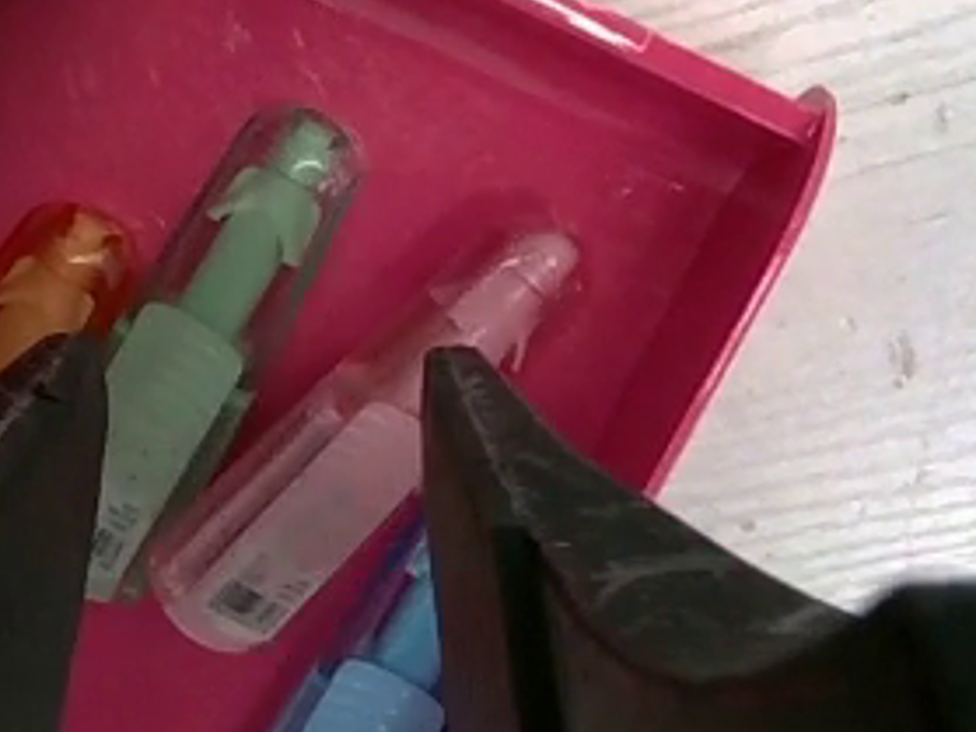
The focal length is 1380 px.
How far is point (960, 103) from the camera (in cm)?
21.4
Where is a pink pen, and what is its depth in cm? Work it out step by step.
Location: (337, 467)
Opposite edges: (180, 625), (566, 238)
Span in pixels = √((566 - 180)² + (625 - 238)²) = 547 px
Real span ≈ 8.7 cm
Depth = focal length × real span / span in pixels = 1380 × 8.7 / 547 = 21.9 cm
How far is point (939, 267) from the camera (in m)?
0.216
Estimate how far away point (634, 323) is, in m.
0.223
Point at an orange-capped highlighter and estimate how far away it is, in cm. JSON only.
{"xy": [57, 278], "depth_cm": 21.7}
